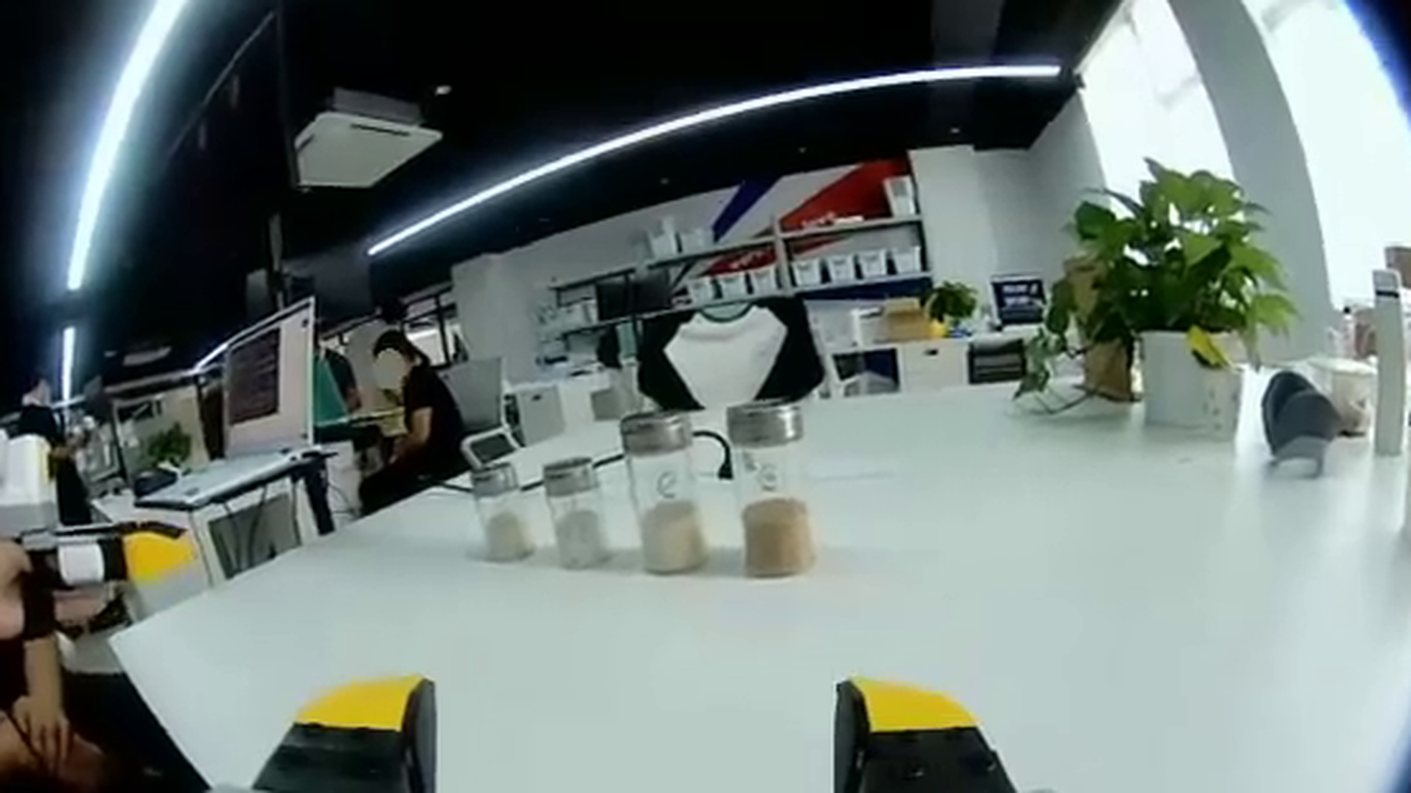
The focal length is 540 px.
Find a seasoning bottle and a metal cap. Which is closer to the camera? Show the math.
Seasoning bottle: at (654, 435), depth ≈ 38.9 cm
Metal cap: at (769, 423), depth ≈ 34.9 cm
Depths: 34.9 < 38.9
Answer: metal cap
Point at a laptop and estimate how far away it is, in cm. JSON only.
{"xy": [265, 359], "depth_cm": 78.1}
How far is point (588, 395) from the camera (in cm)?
393.8
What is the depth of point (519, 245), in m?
5.760
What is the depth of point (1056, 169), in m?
3.071
